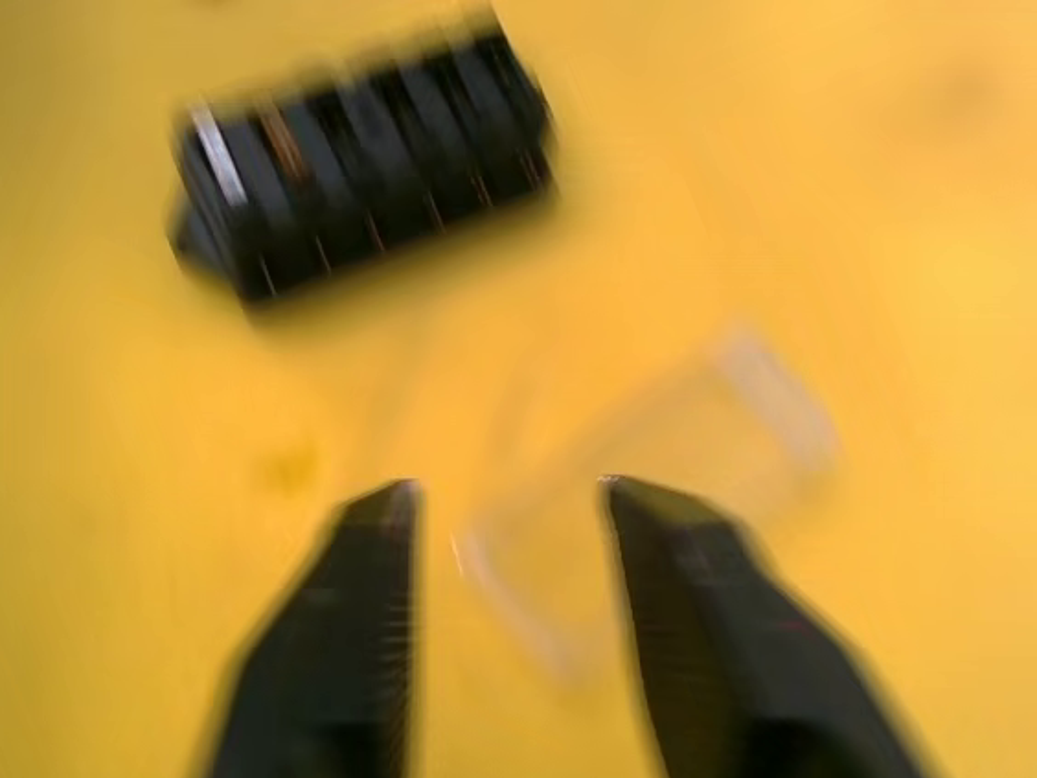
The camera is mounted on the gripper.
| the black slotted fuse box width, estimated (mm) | 43 |
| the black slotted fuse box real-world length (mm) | 101 |
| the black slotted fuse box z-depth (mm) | 175 |
